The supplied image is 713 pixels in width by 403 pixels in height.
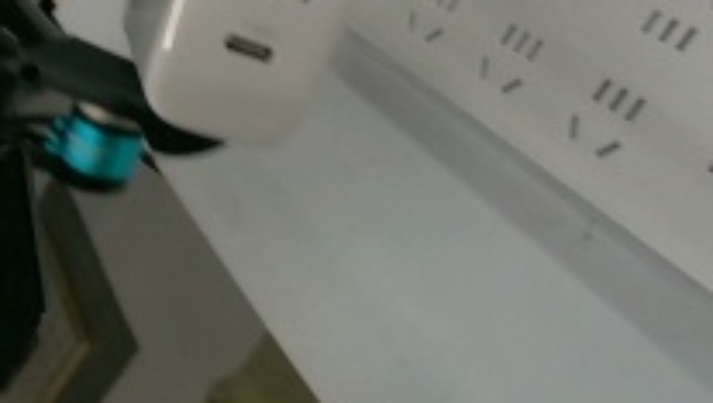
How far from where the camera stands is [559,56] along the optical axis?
0.803 ft

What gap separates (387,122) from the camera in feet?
1.055

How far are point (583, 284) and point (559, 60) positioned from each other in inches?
2.92

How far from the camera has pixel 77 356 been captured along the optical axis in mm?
1557

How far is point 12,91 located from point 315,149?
0.220 m

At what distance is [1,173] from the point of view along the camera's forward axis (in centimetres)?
8.5

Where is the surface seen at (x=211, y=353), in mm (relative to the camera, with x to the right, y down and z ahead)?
(-246, 253, 1286)

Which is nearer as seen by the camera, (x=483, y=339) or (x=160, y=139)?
(x=160, y=139)

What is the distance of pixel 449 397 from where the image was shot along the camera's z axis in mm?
278

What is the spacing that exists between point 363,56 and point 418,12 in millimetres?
57

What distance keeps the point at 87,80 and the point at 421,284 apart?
0.190 metres

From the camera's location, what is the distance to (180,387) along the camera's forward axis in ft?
4.348

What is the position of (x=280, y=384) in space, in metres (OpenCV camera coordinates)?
(-0.053, 0.124, 0.527)

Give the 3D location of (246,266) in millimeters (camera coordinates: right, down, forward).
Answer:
(-52, 30, 356)

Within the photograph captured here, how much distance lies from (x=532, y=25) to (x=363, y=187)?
104mm

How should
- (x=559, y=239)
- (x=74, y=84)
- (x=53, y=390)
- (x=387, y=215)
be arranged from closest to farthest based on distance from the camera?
(x=74, y=84), (x=559, y=239), (x=387, y=215), (x=53, y=390)

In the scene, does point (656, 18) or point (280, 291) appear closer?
point (656, 18)

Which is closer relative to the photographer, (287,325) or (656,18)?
(656,18)

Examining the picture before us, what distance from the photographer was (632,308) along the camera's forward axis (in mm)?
245

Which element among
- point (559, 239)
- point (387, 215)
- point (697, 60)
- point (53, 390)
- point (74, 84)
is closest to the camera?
point (74, 84)

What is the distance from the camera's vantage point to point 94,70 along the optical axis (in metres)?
0.129

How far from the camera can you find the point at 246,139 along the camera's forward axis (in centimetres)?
12.3
